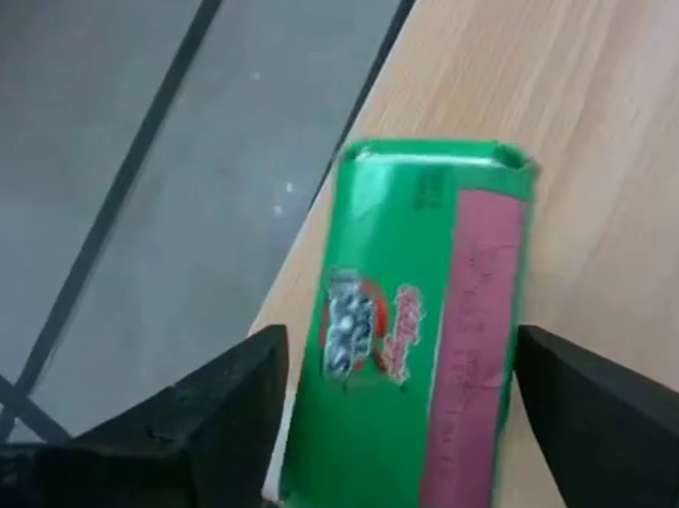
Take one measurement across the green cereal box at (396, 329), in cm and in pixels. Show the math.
Actual size: about 3.9 cm
Edge pixels: (312, 317), (513, 346)
Size in pixels = sqrt((513 - 312)^2 + (346 - 317)^2) = 203 px
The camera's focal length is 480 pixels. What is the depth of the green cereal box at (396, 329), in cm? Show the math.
Depth = focal length * actual size / size in pixels = 480 * 3.9 / 203 = 9.2 cm
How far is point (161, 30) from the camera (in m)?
1.58
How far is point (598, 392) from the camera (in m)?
0.07
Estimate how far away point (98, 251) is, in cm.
152.5
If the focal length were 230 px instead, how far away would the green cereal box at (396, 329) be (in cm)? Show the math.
Depth = focal length * actual size / size in pixels = 230 * 3.9 / 203 = 4.4 cm
